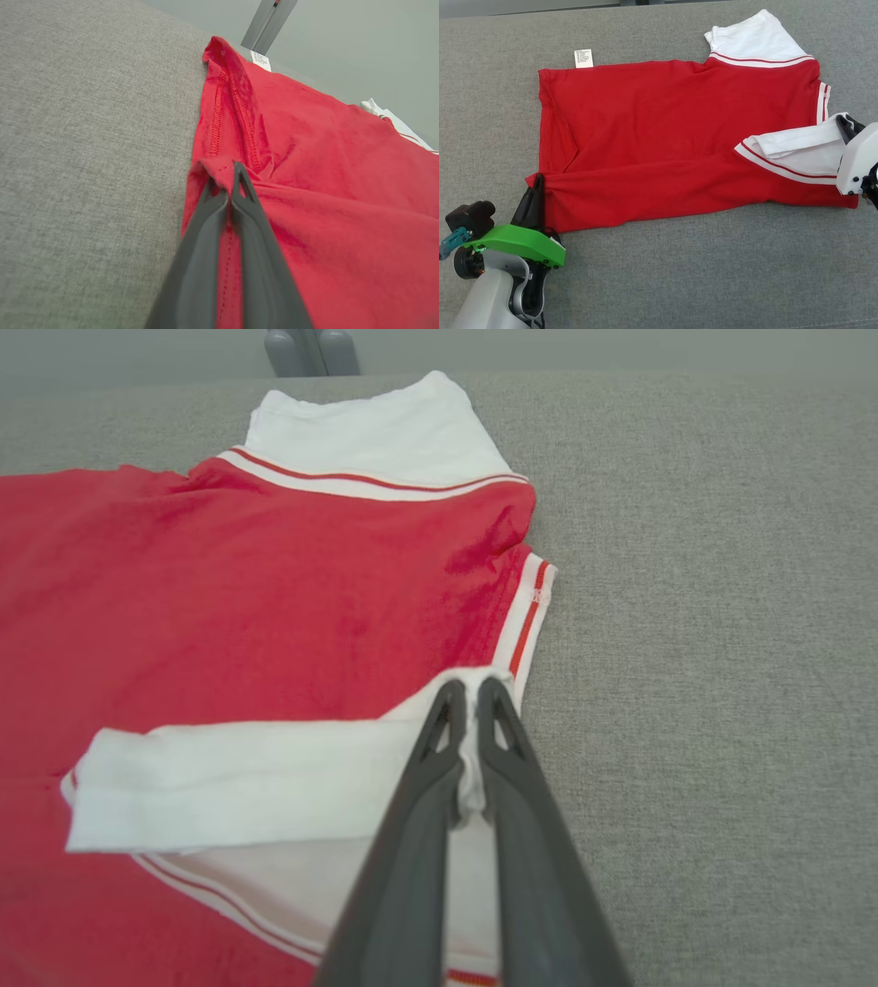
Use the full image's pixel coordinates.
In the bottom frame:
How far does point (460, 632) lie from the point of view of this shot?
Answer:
~7.3in
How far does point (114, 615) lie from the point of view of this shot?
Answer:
~8.1in
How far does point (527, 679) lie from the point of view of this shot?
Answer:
~7.3in
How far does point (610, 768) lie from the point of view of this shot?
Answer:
~6.6in
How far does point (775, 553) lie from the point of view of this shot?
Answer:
~8.1in
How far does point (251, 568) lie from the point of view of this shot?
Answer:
~8.2in
